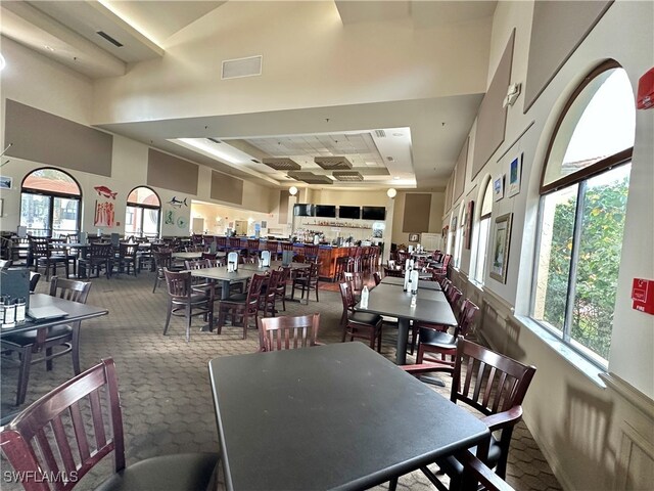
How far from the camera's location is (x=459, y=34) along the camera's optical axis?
5.34 m

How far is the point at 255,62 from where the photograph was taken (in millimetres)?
6941

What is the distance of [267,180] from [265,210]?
2753 mm

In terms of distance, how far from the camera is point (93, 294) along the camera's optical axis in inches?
232

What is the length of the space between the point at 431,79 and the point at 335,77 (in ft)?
6.45

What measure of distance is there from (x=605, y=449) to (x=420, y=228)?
15.7 m

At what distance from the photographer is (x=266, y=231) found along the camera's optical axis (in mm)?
19031

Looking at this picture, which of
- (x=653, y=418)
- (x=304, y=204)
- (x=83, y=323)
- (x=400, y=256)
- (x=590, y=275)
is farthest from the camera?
(x=304, y=204)

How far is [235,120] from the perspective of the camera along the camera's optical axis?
7559mm

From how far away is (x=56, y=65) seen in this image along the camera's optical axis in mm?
8117

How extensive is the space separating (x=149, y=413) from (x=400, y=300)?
8.43 ft

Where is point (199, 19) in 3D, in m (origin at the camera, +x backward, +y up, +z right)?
(-7.51, 5.67, -3.20)

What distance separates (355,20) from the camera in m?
6.03

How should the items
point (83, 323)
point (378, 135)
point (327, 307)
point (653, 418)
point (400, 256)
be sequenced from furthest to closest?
point (400, 256), point (378, 135), point (327, 307), point (83, 323), point (653, 418)

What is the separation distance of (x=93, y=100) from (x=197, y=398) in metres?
10.3

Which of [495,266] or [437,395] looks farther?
[495,266]

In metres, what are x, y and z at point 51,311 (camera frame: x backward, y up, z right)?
(-2.22, -0.49, -2.05)

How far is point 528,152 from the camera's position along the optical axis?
117 inches

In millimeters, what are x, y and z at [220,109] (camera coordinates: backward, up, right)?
(-7188, 3263, -2573)

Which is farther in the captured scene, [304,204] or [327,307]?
[304,204]

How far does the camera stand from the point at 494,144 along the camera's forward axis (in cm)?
451

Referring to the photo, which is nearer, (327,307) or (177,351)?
(177,351)

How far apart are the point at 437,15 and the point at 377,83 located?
55.5 inches
